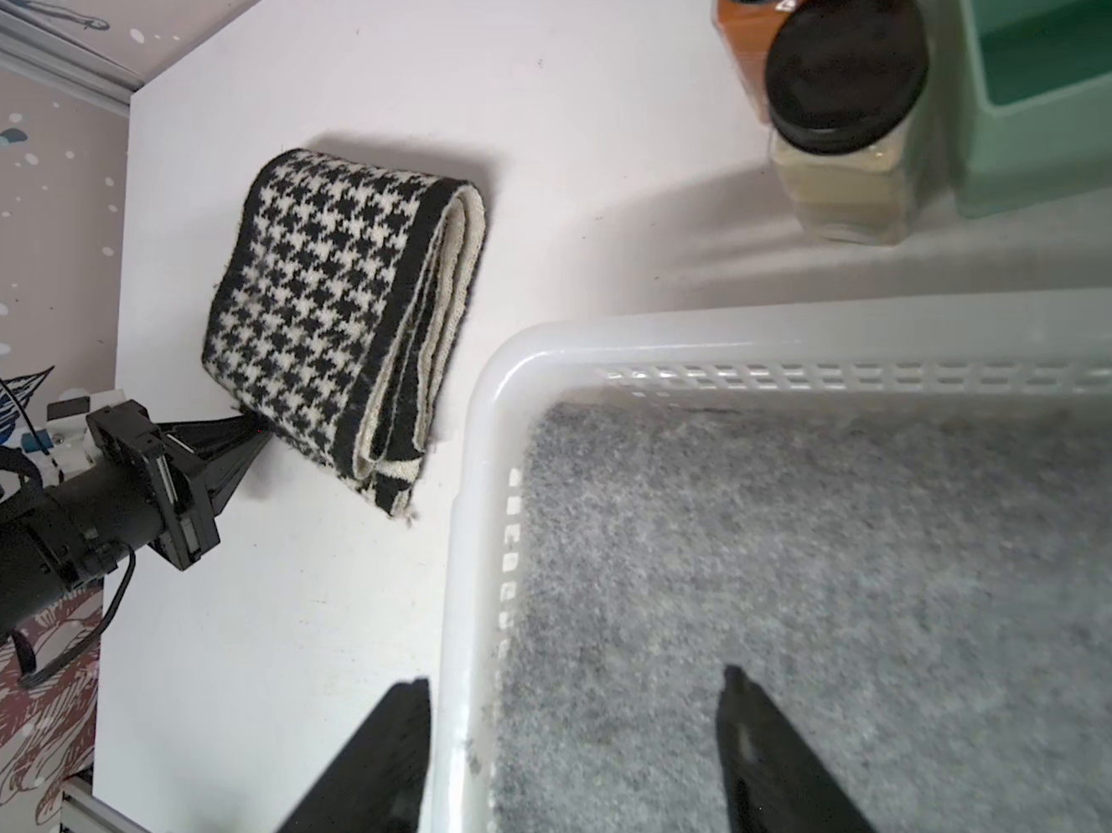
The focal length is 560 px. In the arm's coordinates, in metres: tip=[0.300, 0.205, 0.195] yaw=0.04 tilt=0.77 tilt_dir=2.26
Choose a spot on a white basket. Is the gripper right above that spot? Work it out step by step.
White basket: at (563, 363)
Going straight down, the gripper lands at: (742, 584)
Gap right in the picture ≈ -0.051 m
Gap up in the picture ≈ 0.071 m
Picture right, in the arm's axes = (cos(yaw), sin(yaw)) = (cos(0.04), sin(0.04)) = (0.999, 0.040)
Picture up, in the arm's axes = (-sin(yaw), cos(yaw)) = (-0.040, 0.999)
Move = gap right × picture right + gap up × picture up = -0.051 × (0.999, 0.040) + 0.071 × (-0.040, 0.999) = (-0.054, 0.069) m
Target = tip + move = (0.300, 0.205) + (-0.054, 0.069) = (0.246, 0.274) m
Length of the move = √((-0.054)² + 0.069²) = 0.088 m
Lined up (within 0.02 m)? 0.088 ≥ 0.02, so no
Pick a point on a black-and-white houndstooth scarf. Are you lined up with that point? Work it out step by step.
Black-and-white houndstooth scarf: at (340, 300)
Going straight down, the gripper lands at: (742, 584)
Gap right in the picture ≈ -0.253 m
Gap up in the picture ≈ 0.133 m
Picture right, in the arm's axes = (cos(yaw), sin(yaw)) = (cos(0.04), sin(0.04)) = (0.999, 0.040)
Picture up, in the arm's axes = (-sin(yaw), cos(yaw)) = (-0.040, 0.999)
Move = gap right × picture right + gap up × picture up = -0.253 × (0.999, 0.040) + 0.133 × (-0.040, 0.999) = (-0.258, 0.123) m
Target = tip + move = (0.300, 0.205) + (-0.258, 0.123) = (0.042, 0.328) m
Length of the move = √((-0.258)² + 0.123²) = 0.286 m
Lined up (within 0.02 m)? 0.286 ≥ 0.02, so no
